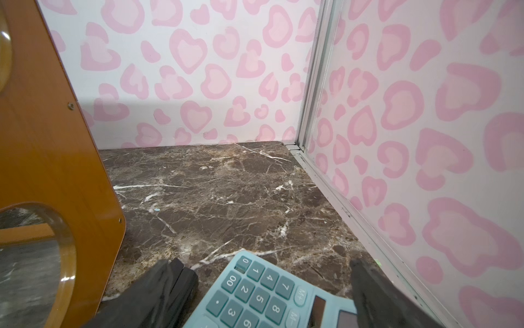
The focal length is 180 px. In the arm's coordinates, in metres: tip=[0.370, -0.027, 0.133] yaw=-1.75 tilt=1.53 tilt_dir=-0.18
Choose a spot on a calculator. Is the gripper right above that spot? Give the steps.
Calculator: pixel (264, 295)
Where the gripper would land: below the image
Gap right in the image ≈ 0.009 m
Gap up in the image ≈ 0.038 m
Image right, in the arm's axes = (cos(yaw), sin(yaw)) = (cos(-1.75), sin(-1.75)) = (-0.178, -0.984)
Image up, in the arm's axes = (-sin(yaw), cos(yaw)) = (0.984, -0.178)
Move = gap right × image right + gap up × image up = 0.009 × (-0.178, -0.984) + 0.038 × (0.984, -0.178) = (0.036, -0.016) m
Target = tip + move = (0.370, -0.027) + (0.036, -0.016) = (0.406, -0.043) m
Distance to move = √(0.036² + (-0.016)²) = 0.039 m
Lined up (within 0.02 m)? 0.039 ≥ 0.02, so no
